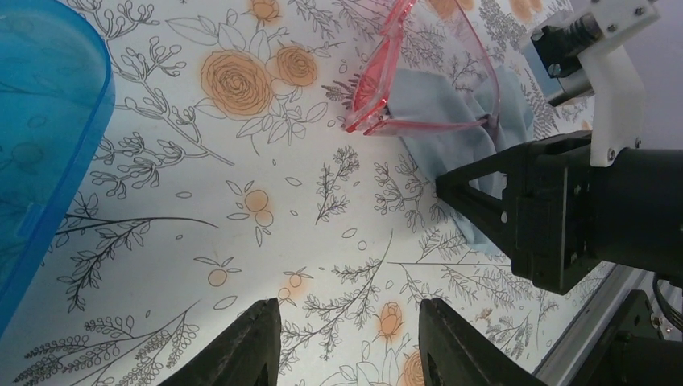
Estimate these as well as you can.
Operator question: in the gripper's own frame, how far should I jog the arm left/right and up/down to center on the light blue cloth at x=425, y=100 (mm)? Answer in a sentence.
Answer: It's 59 mm to the right and 22 mm up in the gripper's frame.
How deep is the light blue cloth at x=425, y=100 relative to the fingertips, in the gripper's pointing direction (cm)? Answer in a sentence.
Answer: The fingertips would draw level with the light blue cloth at x=425, y=100 after a forward move of 20.2 cm.
